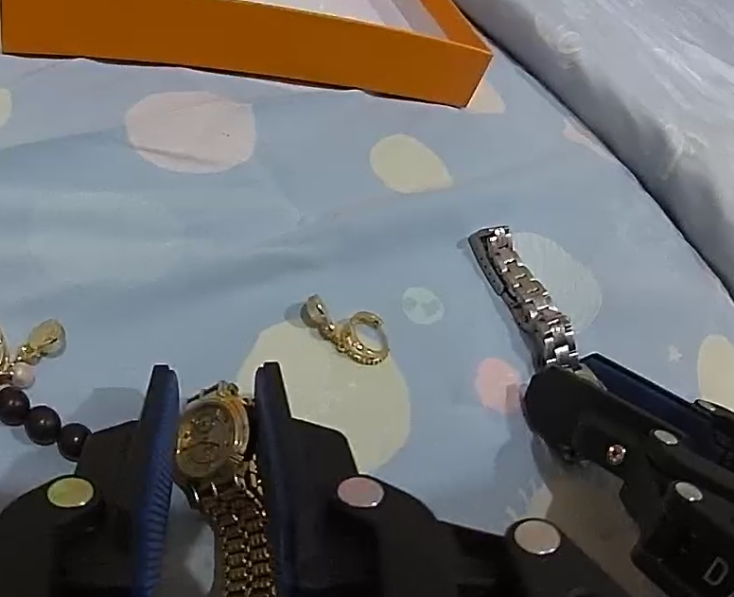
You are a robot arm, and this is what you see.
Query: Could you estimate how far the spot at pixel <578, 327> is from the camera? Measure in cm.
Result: The spot at pixel <578, 327> sits about 20.7cm away.
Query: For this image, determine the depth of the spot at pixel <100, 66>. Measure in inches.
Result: Depth: 7.4in.
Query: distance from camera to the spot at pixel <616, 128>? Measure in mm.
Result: The camera is 302mm from the spot at pixel <616, 128>.
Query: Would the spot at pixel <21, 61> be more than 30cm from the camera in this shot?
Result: no
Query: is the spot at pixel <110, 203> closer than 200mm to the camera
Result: yes
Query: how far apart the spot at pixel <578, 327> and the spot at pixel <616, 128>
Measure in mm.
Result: 155mm
